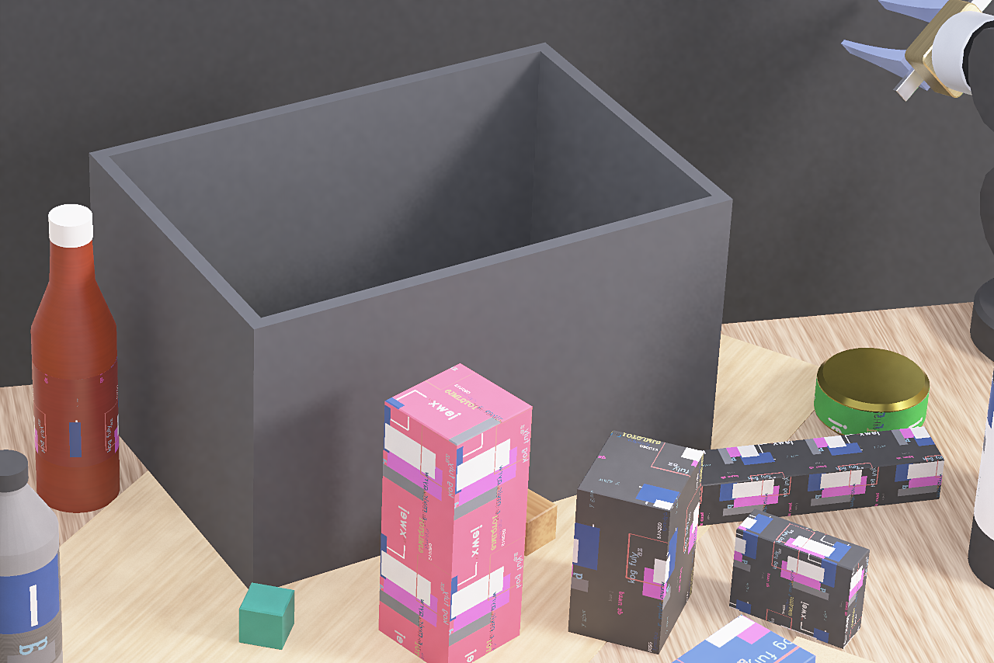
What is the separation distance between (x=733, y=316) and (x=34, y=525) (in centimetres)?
97.2

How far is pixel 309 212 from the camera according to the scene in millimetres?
2666

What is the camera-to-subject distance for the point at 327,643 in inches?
95.99

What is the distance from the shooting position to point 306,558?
2.490 meters

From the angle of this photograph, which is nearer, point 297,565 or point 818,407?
point 297,565

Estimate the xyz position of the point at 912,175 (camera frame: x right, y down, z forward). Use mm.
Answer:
(361, -135, 3099)

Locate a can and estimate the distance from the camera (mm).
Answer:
[870, 392], 2663 mm

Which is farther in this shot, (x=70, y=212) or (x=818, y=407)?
(x=818, y=407)

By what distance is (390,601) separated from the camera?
242.9 centimetres

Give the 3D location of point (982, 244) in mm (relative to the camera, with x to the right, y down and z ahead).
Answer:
(430, -77, 3156)

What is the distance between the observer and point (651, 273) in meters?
2.525

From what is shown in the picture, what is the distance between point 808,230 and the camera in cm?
310.7

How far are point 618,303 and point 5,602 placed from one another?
1.607 ft

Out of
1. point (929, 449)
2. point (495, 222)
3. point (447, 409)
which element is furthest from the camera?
point (495, 222)

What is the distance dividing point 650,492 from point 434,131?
0.421m

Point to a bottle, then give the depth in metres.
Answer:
(74, 375), 2.491 metres

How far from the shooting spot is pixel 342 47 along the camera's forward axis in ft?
9.535

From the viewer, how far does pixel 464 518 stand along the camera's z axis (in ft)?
7.706

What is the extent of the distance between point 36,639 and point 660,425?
1.670 ft
